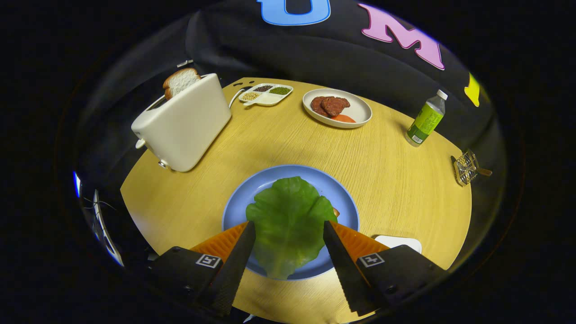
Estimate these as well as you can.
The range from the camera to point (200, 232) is 20.2 centimeters.
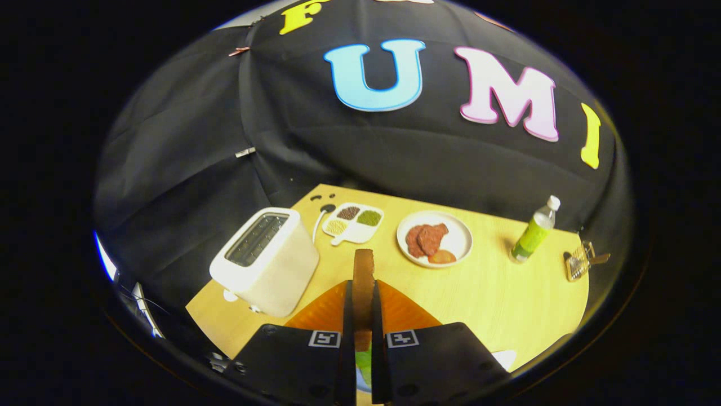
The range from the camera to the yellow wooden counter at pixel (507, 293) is 28.0 centimeters.
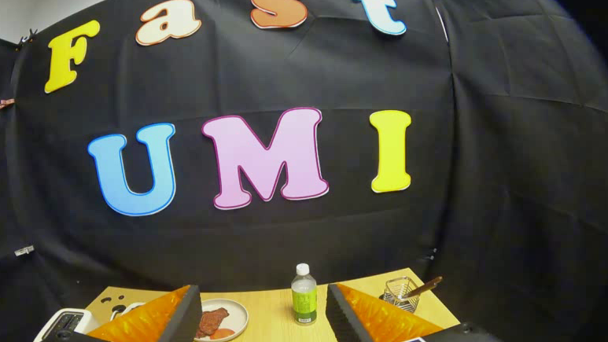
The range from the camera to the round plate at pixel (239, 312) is 60.5 centimeters.
